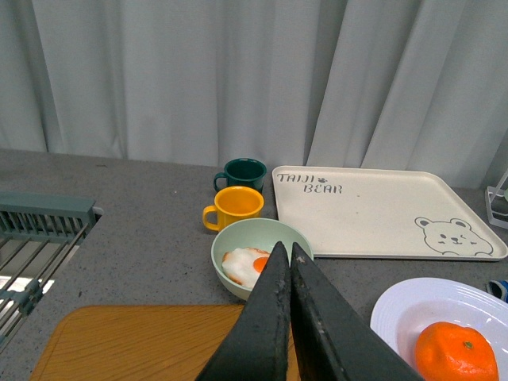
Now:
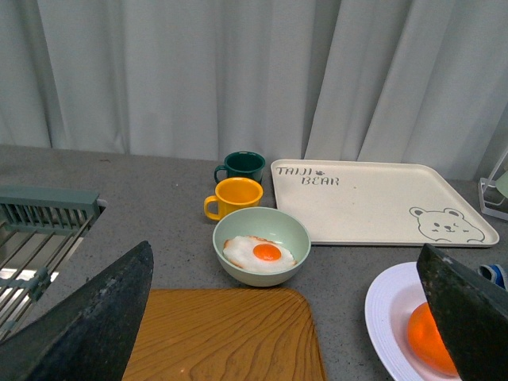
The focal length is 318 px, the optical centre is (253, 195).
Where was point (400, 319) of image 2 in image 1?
[407, 339]
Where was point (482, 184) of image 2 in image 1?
[489, 193]
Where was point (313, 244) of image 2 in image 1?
[315, 256]
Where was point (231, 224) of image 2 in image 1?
[230, 236]
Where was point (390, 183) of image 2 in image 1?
[394, 192]
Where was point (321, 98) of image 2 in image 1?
[324, 103]
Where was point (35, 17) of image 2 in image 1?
[30, 18]
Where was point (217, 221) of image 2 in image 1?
[216, 231]
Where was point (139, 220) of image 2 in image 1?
[135, 229]
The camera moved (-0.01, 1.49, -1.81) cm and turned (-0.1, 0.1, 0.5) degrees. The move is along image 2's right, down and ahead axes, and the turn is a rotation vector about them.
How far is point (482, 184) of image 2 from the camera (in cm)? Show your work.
Same point in image 1: (489, 193)
Lens distortion: small
With the camera's turn undone = (489, 193) rotated by (0.1, -0.1, -0.5) degrees = (488, 190)
Disparity in x = 488 - 482 = 6 px, too small to triangulate
Depth: about 66.9 cm
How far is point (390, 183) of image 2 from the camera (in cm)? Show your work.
Same point in image 1: (394, 192)
Lens distortion: small
With the camera's turn undone = (394, 192) rotated by (0.1, -0.1, -0.5) degrees = (393, 190)
Disparity in y = 190 - 183 = 7 px, too small to triangulate
Depth: about 67.8 cm
